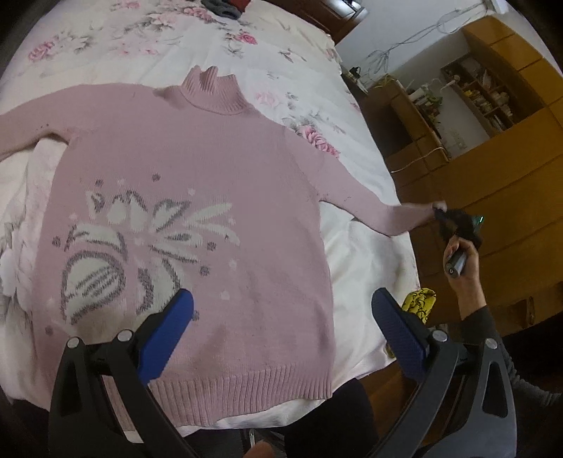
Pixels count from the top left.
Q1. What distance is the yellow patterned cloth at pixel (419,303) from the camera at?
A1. 46.8 cm.

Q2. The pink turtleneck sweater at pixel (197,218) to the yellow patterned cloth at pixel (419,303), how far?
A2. 55.4 cm.

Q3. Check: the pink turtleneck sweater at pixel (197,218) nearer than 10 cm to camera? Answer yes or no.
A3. No.

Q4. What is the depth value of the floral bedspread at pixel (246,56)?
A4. 50.2 cm.

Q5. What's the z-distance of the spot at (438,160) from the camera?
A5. 126.0 cm.

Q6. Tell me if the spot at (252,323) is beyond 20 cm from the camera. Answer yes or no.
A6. Yes.

